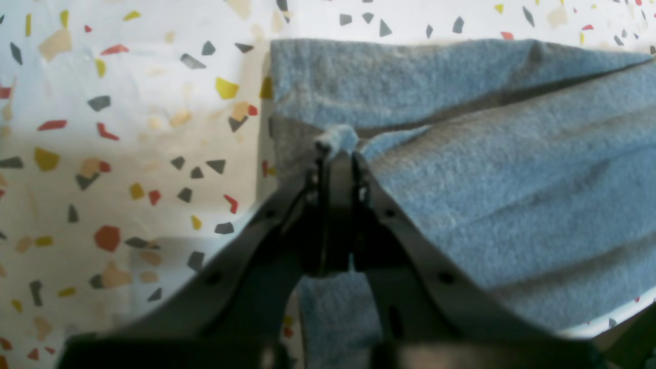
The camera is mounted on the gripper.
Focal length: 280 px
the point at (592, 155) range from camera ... 180 millimetres
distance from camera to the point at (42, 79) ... 137 millimetres
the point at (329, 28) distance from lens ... 163 millimetres
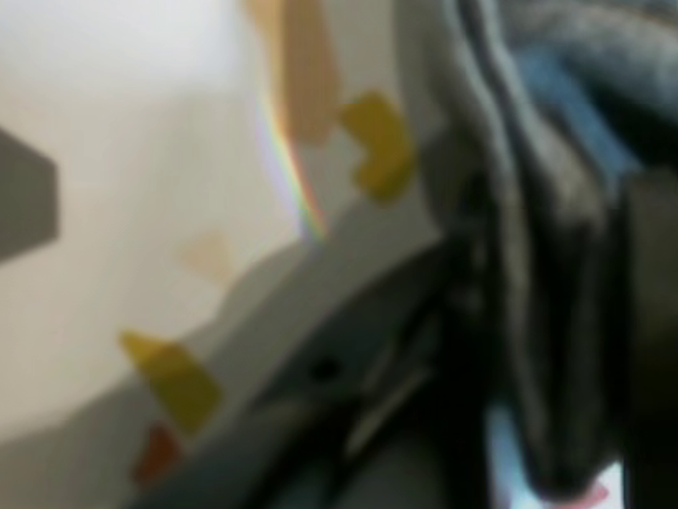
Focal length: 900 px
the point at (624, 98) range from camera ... 109 millimetres
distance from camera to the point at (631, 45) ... 107 millimetres
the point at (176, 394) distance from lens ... 103 millimetres
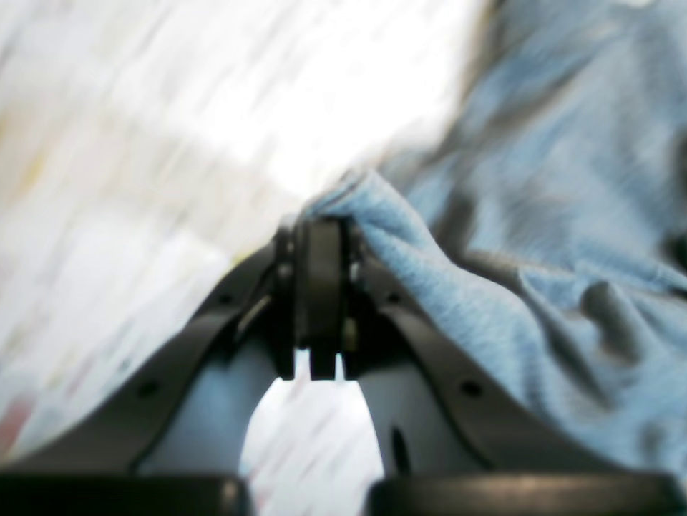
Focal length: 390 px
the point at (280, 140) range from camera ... 224 millimetres
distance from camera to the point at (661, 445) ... 248 millimetres
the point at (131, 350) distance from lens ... 194 millimetres
